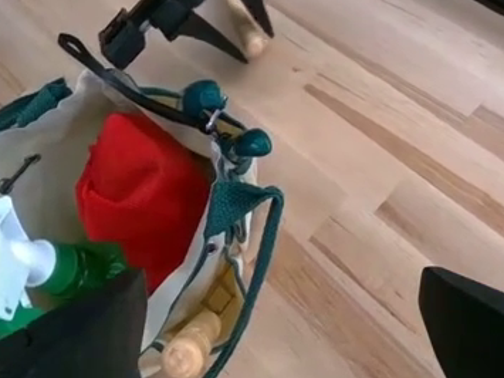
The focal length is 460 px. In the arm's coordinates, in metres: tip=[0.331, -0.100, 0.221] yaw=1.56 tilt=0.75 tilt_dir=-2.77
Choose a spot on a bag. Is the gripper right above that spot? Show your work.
Bag: at (20, 154)
Going straight down, the gripper lands at: (372, 333)
Offset right in the picture: about -0.194 m
Offset up in the picture: about 0.103 m
Picture right, in the arm's axes = (cos(yaw), sin(yaw)) = (cos(1.56), sin(1.56)) = (0.011, 1.000)
Picture up, in the arm's axes = (-sin(yaw), cos(yaw)) = (-1.000, 0.011)
Move = offset right * picture right + offset up * picture up = -0.194 * (0.011, 1.000) + 0.103 * (-1.000, 0.011) = (-0.105, -0.193) m
Target = tip + move = (0.331, -0.100) + (-0.105, -0.193) = (0.226, -0.293) m
Length of the move = sqrt((-0.105)^2 + (-0.193)^2) = 0.220 m
Lined up (within 0.02 m)? 0.220 >= 0.02, so no
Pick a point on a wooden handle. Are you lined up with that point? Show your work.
Wooden handle: at (188, 351)
Going straight down, the gripper lands at: (372, 333)
Offset right in the picture: about -0.055 m
Offset up in the picture: about -0.015 m
Picture right, in the arm's axes = (cos(yaw), sin(yaw)) = (cos(1.56), sin(1.56)) = (0.011, 1.000)
Picture up, in the arm's axes = (-sin(yaw), cos(yaw)) = (-1.000, 0.011)
Move = offset right * picture right + offset up * picture up = -0.055 * (0.011, 1.000) + (-0.015) * (-1.000, 0.011) = (0.014, -0.055) m
Target = tip + move = (0.331, -0.100) + (0.014, -0.055) = (0.345, -0.155) m
Length of the move = sqrt(0.014^2 + (-0.055)^2) = 0.057 m
Lined up (within 0.02 m)? 0.057 >= 0.02, so no
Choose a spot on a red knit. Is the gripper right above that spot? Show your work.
Red knit: at (144, 185)
Going straight down, the gripper lands at: (372, 333)
Offset right in the picture: about -0.088 m
Offset up in the picture: about 0.060 m
Picture right, in the arm's axes = (cos(yaw), sin(yaw)) = (cos(1.56), sin(1.56)) = (0.011, 1.000)
Picture up, in the arm's axes = (-sin(yaw), cos(yaw)) = (-1.000, 0.011)
Move = offset right * picture right + offset up * picture up = -0.088 * (0.011, 1.000) + 0.060 * (-1.000, 0.011) = (-0.061, -0.087) m
Target = tip + move = (0.331, -0.100) + (-0.061, -0.087) = (0.270, -0.187) m
Length of the move = sqrt((-0.061)^2 + (-0.087)^2) = 0.106 m
Lined up (within 0.02 m)? 0.106 >= 0.02, so no
